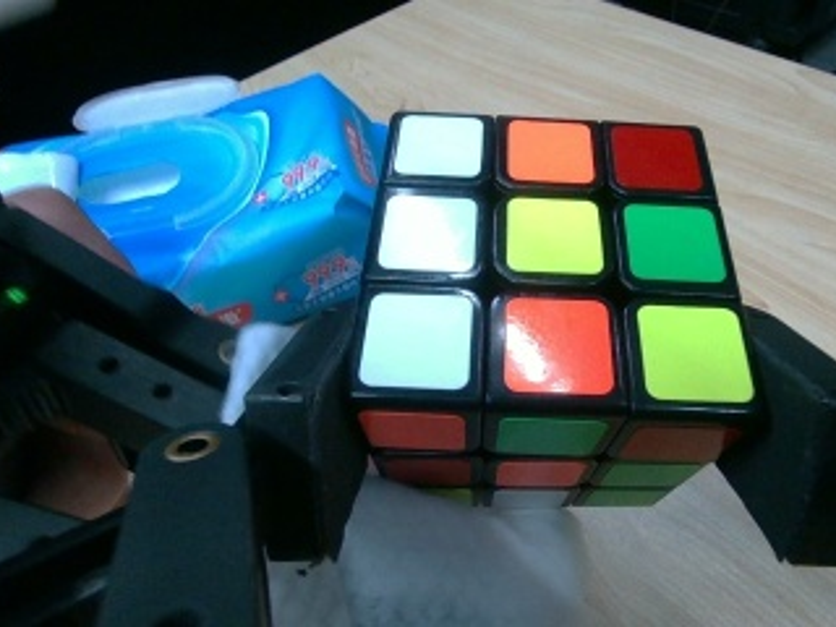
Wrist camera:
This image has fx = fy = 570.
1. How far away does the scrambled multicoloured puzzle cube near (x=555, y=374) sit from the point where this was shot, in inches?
Approximately 2.6 inches.
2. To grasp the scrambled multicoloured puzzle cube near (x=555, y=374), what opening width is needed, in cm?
Just about 4.8 centimeters.
